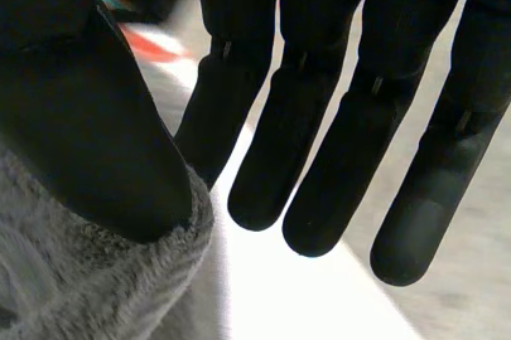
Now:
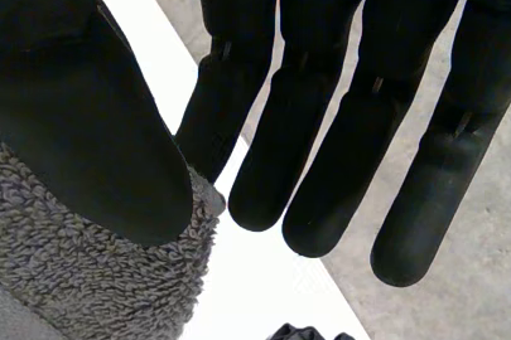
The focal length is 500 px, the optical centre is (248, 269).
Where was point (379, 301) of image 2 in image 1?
out of view
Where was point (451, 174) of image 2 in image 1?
on the gripper
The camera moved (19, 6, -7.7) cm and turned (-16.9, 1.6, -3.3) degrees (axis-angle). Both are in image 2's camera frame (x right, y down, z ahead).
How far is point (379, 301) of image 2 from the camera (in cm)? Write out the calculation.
Match in image 1: out of view, so can't triangulate
Estimated depth: about 76.7 cm
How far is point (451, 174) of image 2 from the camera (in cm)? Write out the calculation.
Match in image 1: it moves with the camera, so can't triangulate
Estimated depth: about 11.7 cm
